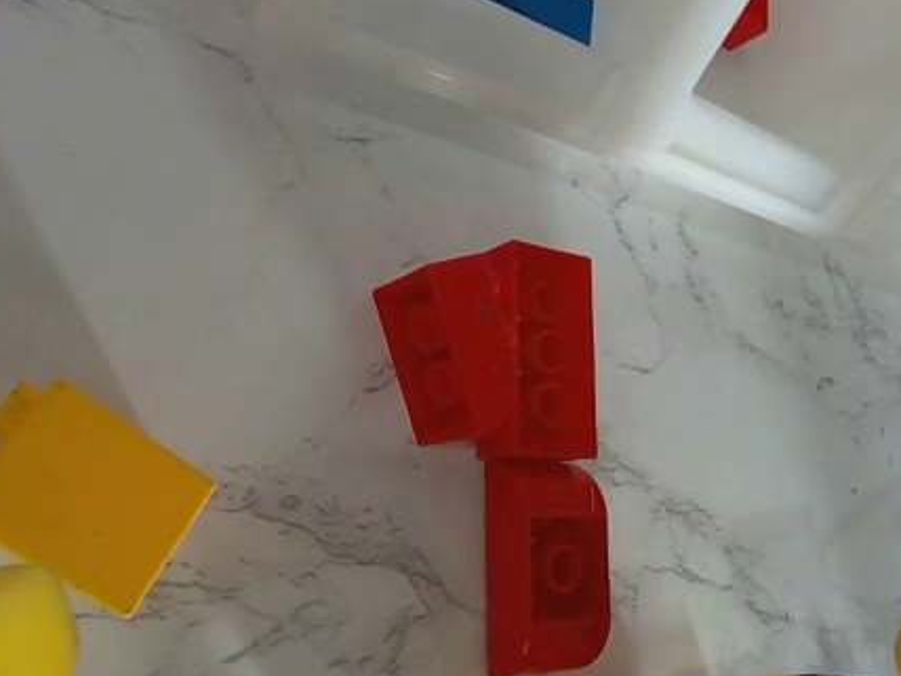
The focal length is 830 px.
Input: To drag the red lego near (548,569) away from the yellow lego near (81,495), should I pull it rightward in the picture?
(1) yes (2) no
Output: 1
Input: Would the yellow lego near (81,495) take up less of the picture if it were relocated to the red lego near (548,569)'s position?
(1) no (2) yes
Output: 2
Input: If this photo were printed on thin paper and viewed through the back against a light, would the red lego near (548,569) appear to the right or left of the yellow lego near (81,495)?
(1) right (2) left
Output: 2
